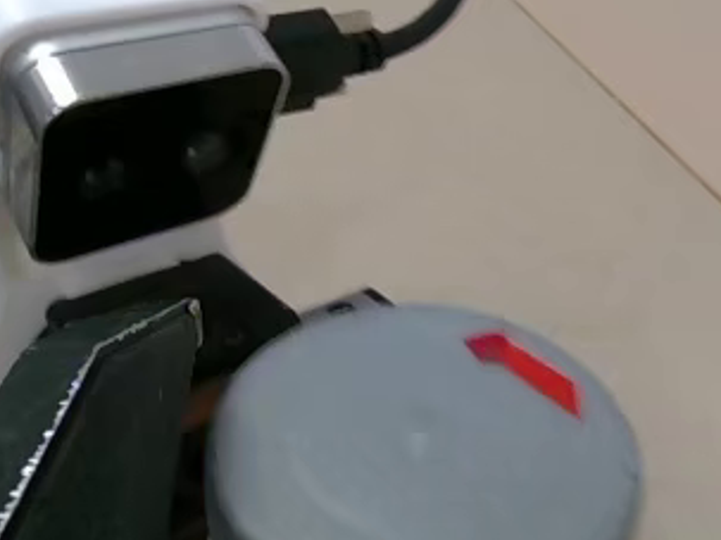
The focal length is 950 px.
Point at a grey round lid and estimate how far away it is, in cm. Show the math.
Pixel: (424, 469)
Endpoints: (208, 486), (638, 486)
Span in pixels = 638 - 208 = 430 px
Actual span: about 4.5 cm
Distance from the camera = focal length * actual span / span in pixels = 950 * 4.5 / 430 = 9.9 cm
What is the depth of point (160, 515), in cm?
9.2
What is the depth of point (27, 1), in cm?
13.2
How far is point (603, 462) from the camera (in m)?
0.100
